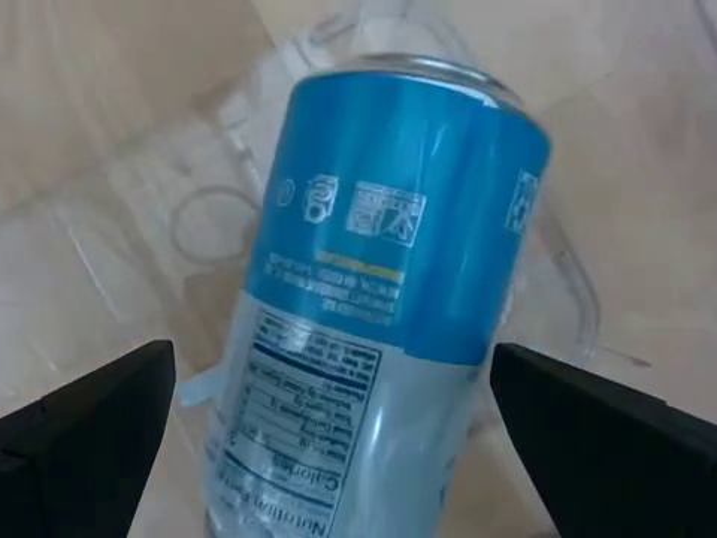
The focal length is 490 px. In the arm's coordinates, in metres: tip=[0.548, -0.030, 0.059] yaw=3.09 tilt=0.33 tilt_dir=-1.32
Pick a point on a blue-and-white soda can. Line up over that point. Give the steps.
Blue-and-white soda can: pixel (392, 254)
Spot straight below the gripper: (338, 353)
Gap right in the image ≈ 0.010 m
Gap up in the image ≈ 0.023 m
Image right, in the arm's axes = (cos(yaw), sin(yaw)) = (cos(3.09), sin(3.09)) = (-0.999, 0.052)
Image up, in the arm's axes = (-sin(yaw), cos(yaw)) = (-0.052, -0.999)
Move = gap right * image right + gap up * image up = 0.010 * (-0.999, 0.052) + 0.023 * (-0.052, -0.999) = (-0.011, -0.022) m
New position = tip + move = (0.548, -0.030) + (-0.011, -0.022) = (0.537, -0.052) m
Length of the move = sqrt((-0.011)^2 + (-0.022)^2) = 0.025 m
Lined up before moving (within 0.02 m)? 0.025 >= 0.02, so no
